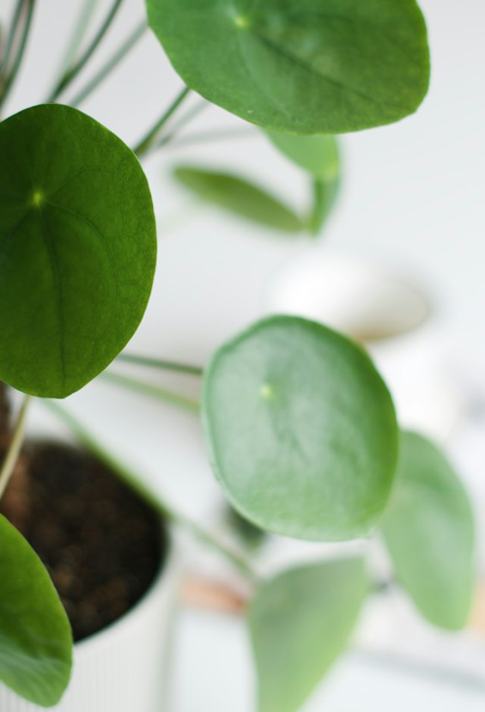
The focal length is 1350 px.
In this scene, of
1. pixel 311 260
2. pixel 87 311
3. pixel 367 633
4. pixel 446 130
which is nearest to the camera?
pixel 87 311

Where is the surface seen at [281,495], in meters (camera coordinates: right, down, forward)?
(0.01, 0.05, 0.48)

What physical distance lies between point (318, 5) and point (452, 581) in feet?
0.83

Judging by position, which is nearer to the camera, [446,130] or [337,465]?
[337,465]

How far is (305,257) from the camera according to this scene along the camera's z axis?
952mm

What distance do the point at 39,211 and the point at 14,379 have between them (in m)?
0.05

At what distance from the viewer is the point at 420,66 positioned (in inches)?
17.4

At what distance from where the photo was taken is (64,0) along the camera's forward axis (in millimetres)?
1394

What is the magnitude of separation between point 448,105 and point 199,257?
359mm

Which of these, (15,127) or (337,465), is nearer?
(15,127)

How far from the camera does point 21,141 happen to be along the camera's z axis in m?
0.40

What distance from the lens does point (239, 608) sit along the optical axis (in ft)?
2.61

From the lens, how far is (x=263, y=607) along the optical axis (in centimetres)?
60

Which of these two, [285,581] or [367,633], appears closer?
[285,581]

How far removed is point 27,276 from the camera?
41 centimetres

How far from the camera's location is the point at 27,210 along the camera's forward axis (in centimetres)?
41

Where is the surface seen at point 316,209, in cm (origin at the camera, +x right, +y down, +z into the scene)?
(3, -7, 63)

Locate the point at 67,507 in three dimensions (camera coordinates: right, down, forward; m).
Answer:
(-0.08, 0.07, 0.65)

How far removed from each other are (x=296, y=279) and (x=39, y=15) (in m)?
0.59

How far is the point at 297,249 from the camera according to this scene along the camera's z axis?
3.65ft

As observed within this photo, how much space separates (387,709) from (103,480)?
206 millimetres

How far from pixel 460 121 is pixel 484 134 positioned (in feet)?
0.10

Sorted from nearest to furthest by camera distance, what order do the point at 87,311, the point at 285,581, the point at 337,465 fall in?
the point at 87,311
the point at 337,465
the point at 285,581
